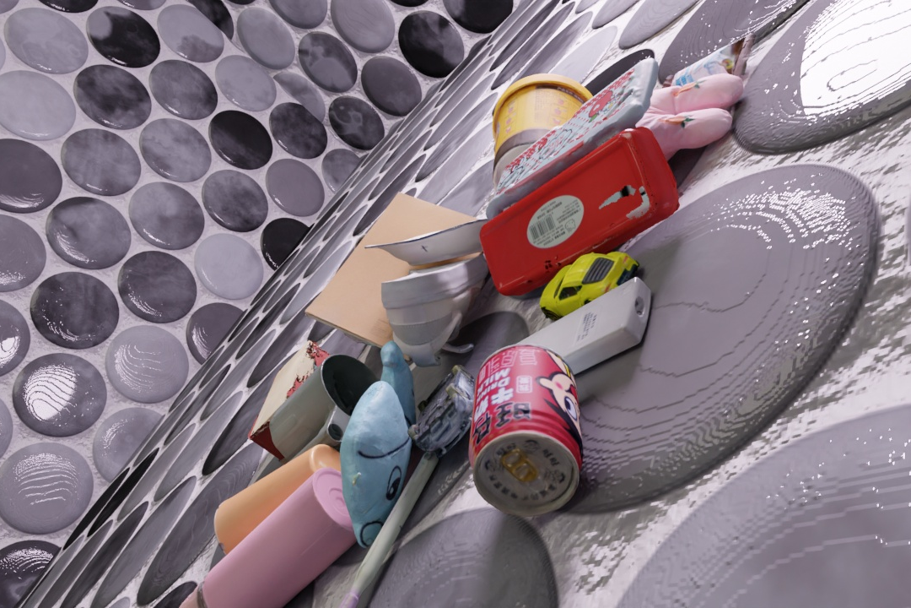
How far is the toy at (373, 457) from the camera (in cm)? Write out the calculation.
Opposite edges: (400, 349), (356, 540)
True span across the line of sight ≈ 15.9 cm
Span in the image = √((400 − 356)² + (540 − 349)²) = 196 px
Focal length ≈ 770 px
Depth = focal length × true span ÷ span in the image = 770 × 15.9 ÷ 196 = 62.5 cm
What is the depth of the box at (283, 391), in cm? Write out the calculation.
Opposite edges: (313, 341), (265, 450)
True span across the line of sight ≈ 15.6 cm
Span in the image = √((313 − 265)² + (450 − 341)²) = 119 px
Depth = focal length × true span ÷ span in the image = 770 × 15.6 ÷ 119 = 100.9 cm
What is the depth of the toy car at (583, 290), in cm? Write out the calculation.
Opposite edges: (540, 307), (631, 256)
True span across the line of sight ≈ 8.1 cm
Span in the image = √((631 − 540)² + (307 − 256)²) = 104 px
Depth = focal length × true span ÷ span in the image = 770 × 8.1 ÷ 104 = 60.0 cm
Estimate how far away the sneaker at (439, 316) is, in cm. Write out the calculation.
Opposite edges: (381, 301), (488, 272)
True span across the line of sight ≈ 11.1 cm
Span in the image = √((488 − 381)² + (301 − 272)²) = 111 px
Depth = focal length × true span ÷ span in the image = 770 × 11.1 ÷ 111 = 77.0 cm
